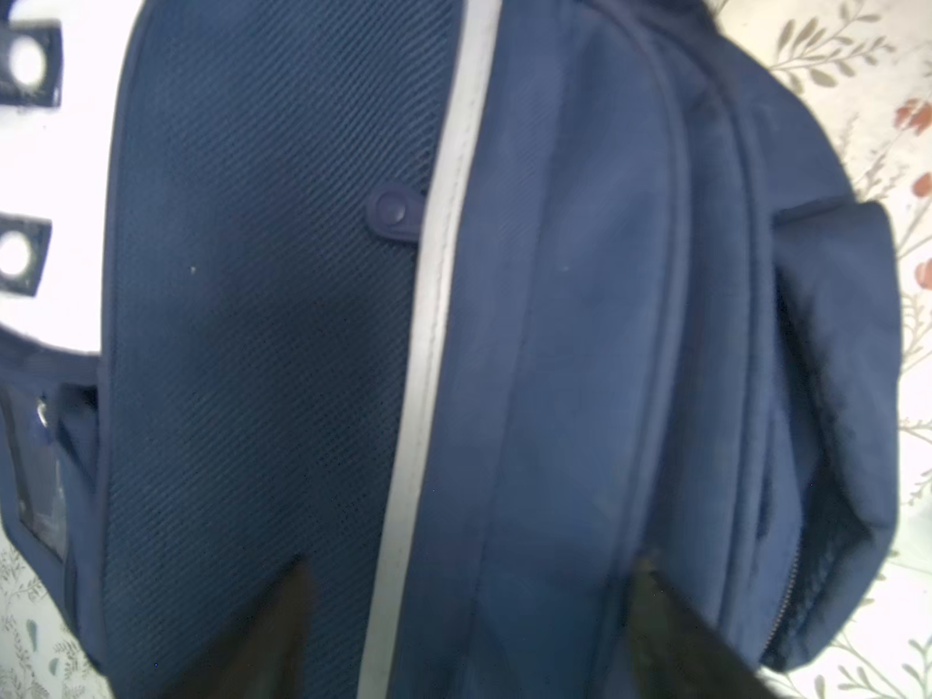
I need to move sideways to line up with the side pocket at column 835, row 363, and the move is 10.8 centimeters to the right.
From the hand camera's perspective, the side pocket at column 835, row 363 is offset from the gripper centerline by 3.4 centimeters up.
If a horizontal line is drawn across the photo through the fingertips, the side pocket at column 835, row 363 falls above it.
